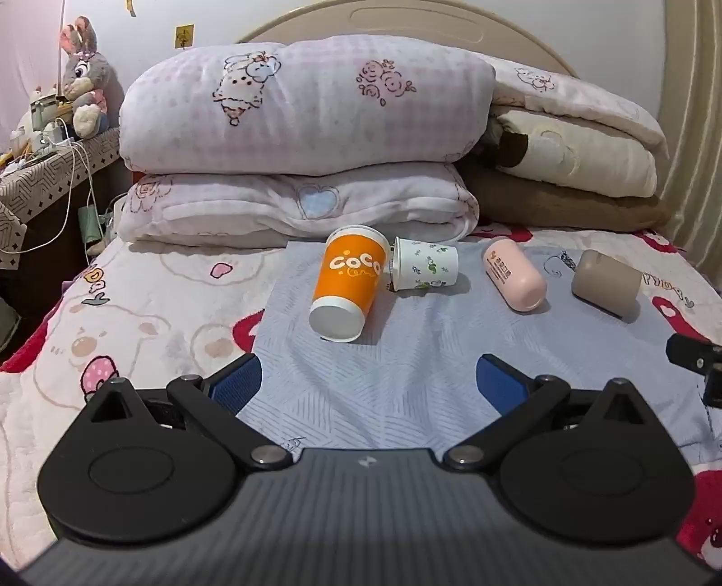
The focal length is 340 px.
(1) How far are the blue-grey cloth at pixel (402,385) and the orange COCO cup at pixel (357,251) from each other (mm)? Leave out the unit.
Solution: 167
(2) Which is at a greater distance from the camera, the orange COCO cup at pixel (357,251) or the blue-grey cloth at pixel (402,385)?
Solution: orange COCO cup
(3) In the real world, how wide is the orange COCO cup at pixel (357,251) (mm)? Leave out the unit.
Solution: 67
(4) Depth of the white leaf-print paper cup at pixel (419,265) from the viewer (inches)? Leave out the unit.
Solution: 16.5
